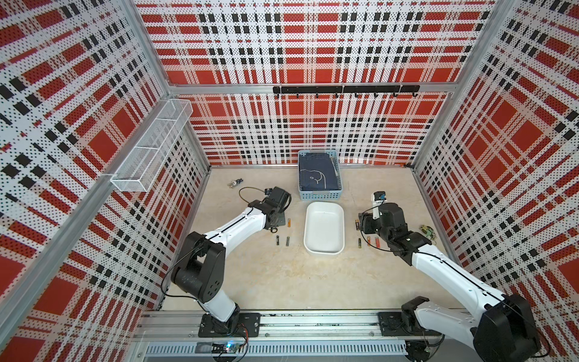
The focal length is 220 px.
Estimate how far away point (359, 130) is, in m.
1.123
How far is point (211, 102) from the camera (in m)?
0.983
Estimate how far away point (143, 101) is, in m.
0.793
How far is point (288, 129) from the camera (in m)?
1.110
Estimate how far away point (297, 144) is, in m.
1.198
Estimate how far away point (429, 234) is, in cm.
95.9
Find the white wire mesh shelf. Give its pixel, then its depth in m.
(140, 169), 0.707 m
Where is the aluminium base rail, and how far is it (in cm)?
(283, 337), 73.3 cm
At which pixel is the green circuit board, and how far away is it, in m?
(228, 347), 0.703 m
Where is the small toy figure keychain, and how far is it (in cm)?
(231, 184), 113.0 cm
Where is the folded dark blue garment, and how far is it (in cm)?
(318, 171), 109.7 cm
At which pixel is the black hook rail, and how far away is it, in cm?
(396, 88), 90.1 cm
